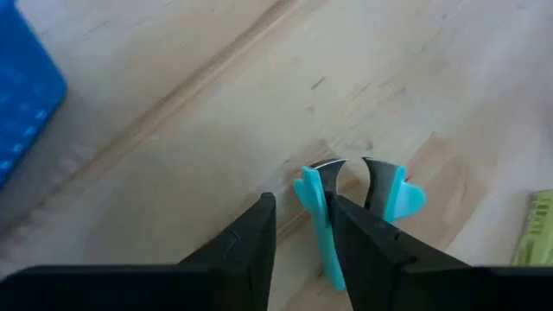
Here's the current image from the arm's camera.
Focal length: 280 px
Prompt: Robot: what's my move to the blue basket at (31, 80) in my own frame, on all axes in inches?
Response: left: 3.6 inches; up: 1.9 inches; back: 0.1 inches

